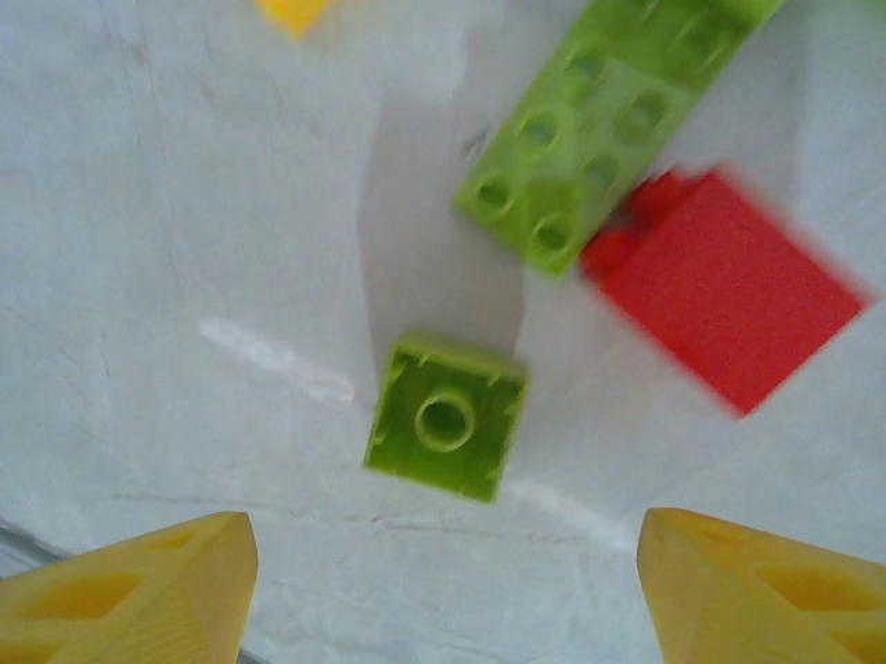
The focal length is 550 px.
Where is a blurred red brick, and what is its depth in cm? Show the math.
Pixel: (719, 289)
Endpoints: (627, 201), (805, 361)
Span in the image = sqrt((805 - 627)^2 + (361 - 201)^2) = 239 px
Real span ≈ 4.7 cm
Distance = focal length * real span / span in the image = 550 * 4.7 / 239 = 10.8 cm
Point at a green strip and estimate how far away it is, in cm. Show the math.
Pixel: (609, 125)
Endpoints: (554, 52), (665, 141)
Span in the image = sqrt((665 - 554)^2 + (141 - 52)^2) = 142 px
Real span ≈ 3.1 cm
Distance = focal length * real span / span in the image = 550 * 3.1 / 142 = 12.0 cm
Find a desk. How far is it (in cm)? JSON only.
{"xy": [208, 208], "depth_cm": 14.4}
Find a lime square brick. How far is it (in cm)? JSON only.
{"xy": [447, 415], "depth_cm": 12.7}
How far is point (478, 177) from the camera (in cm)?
12.3
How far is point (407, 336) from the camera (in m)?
0.14
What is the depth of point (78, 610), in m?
0.07
